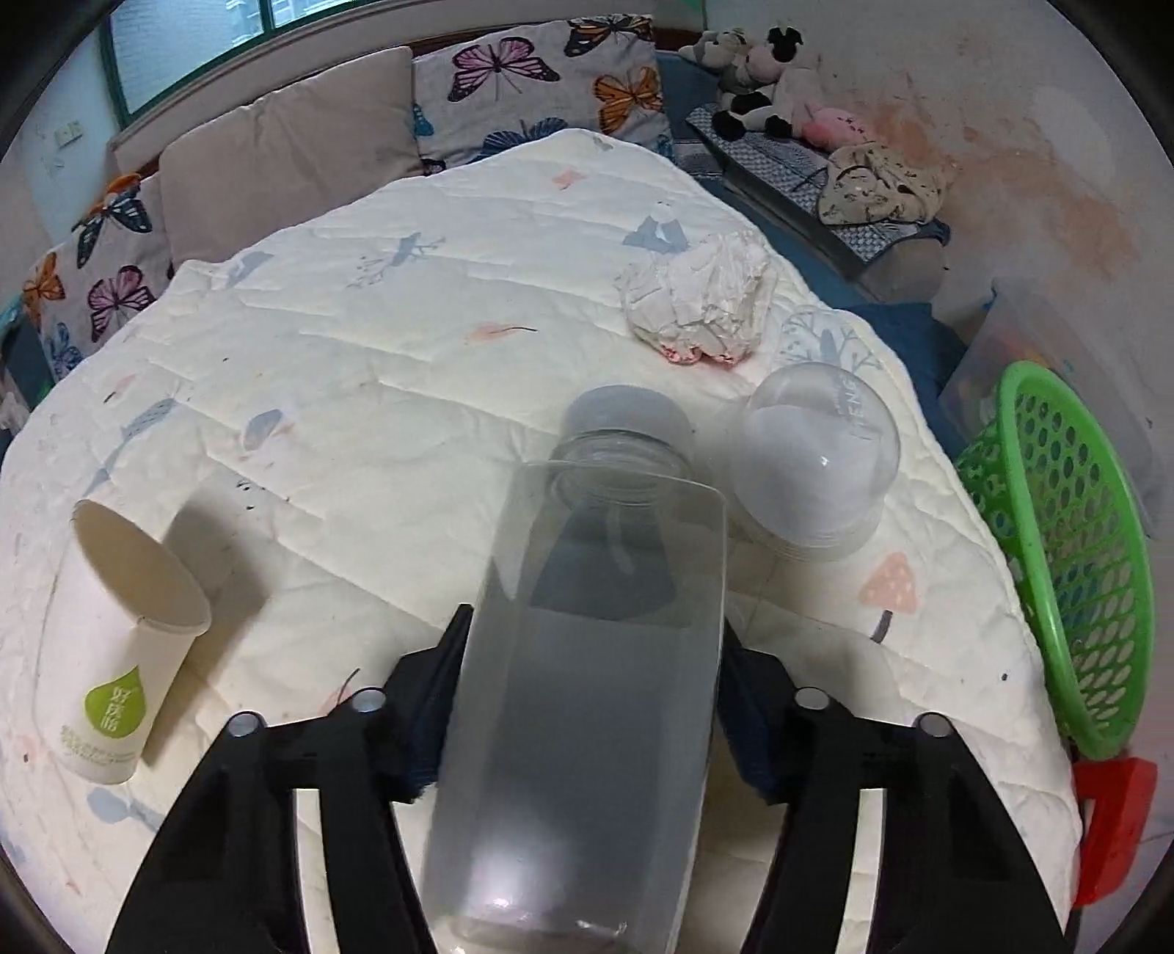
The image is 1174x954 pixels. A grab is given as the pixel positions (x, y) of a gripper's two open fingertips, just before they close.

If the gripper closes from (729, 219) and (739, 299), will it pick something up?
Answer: No

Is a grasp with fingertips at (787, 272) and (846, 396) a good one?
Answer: No

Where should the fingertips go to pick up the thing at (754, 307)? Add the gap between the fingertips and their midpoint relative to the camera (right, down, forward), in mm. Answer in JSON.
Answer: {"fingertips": [[616, 318], [783, 299]], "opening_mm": 77, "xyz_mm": [48, -76, 162]}

